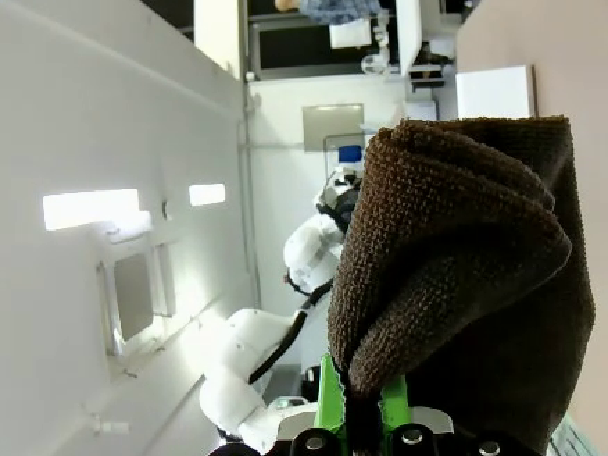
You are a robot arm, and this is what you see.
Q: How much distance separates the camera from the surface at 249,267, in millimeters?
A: Around 5722 mm.
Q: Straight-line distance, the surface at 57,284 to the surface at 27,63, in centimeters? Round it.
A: Around 112 cm.
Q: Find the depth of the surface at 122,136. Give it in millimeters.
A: Around 3165 mm.
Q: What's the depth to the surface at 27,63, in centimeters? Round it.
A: Around 218 cm.
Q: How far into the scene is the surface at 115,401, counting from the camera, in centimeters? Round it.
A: Around 277 cm.
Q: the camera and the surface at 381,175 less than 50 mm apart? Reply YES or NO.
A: NO.
